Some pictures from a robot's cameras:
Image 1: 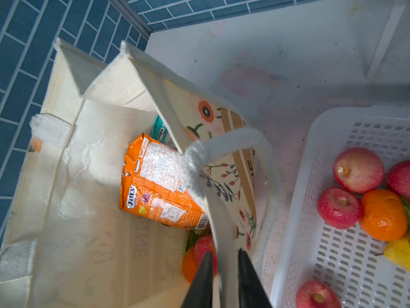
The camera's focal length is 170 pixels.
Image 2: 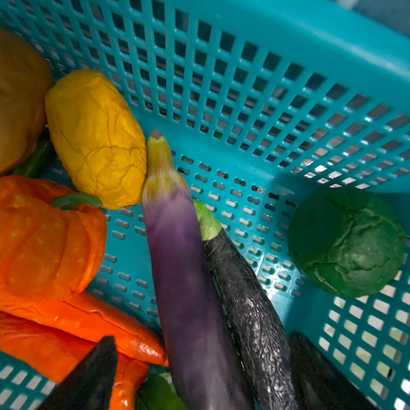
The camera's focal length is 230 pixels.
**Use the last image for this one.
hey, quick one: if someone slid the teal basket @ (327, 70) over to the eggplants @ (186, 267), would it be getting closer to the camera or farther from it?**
farther

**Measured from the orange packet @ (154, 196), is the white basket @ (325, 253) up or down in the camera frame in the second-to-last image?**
down

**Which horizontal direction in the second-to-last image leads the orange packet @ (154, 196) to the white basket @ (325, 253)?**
right

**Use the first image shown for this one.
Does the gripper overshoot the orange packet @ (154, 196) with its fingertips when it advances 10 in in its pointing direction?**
Yes

